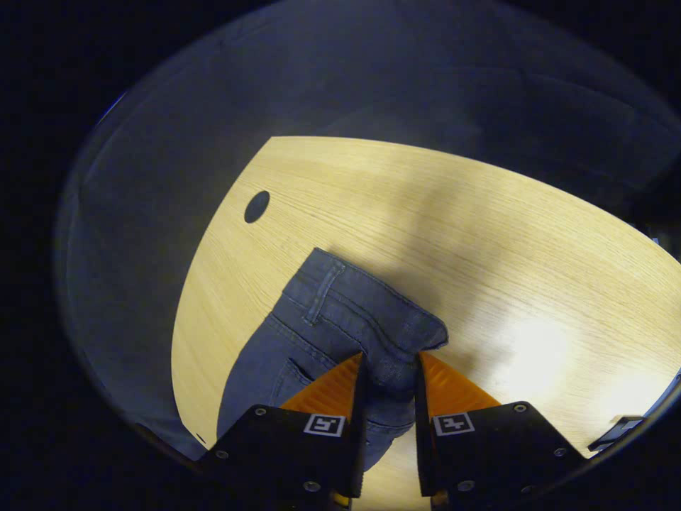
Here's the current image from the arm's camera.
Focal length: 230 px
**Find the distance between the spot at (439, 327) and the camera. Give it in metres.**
Approximately 0.126 metres.

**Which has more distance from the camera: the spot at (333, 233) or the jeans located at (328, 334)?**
I think the spot at (333, 233).

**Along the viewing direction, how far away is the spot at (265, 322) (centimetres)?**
Maybe 20.3 centimetres.

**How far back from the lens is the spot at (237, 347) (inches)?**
9.2 inches, roughly.

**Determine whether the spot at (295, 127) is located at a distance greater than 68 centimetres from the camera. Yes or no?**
No.

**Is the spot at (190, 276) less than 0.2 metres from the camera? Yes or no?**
No.

